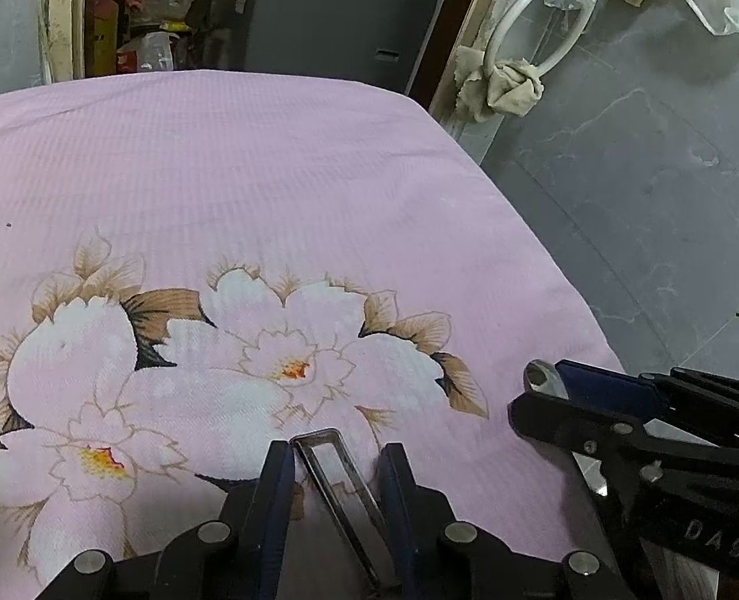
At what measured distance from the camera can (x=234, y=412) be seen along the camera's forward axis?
0.393 feet

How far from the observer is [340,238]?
194mm

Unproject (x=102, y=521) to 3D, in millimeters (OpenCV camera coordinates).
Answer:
(-72, 59, 83)

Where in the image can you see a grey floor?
(678,165)

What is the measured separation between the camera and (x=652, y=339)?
0.56 metres

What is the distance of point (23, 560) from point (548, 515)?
174 millimetres

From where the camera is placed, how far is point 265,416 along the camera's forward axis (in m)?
0.12

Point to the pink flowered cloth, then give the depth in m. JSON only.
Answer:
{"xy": [209, 185], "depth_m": 0.190}

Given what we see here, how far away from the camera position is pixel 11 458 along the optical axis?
0.276 feet

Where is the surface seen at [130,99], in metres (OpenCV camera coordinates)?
(-0.160, -0.146, 0.228)

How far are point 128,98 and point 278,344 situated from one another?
225 millimetres

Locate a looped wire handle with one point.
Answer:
[336, 493]

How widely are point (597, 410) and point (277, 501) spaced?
0.11m

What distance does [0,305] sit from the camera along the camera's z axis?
4.38 inches

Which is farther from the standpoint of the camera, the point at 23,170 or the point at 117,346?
the point at 23,170

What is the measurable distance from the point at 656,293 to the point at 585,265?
15.5cm

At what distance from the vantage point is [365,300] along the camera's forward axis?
172 millimetres

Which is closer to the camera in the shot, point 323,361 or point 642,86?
point 323,361

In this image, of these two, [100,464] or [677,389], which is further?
[677,389]

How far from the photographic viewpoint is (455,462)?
0.13 meters
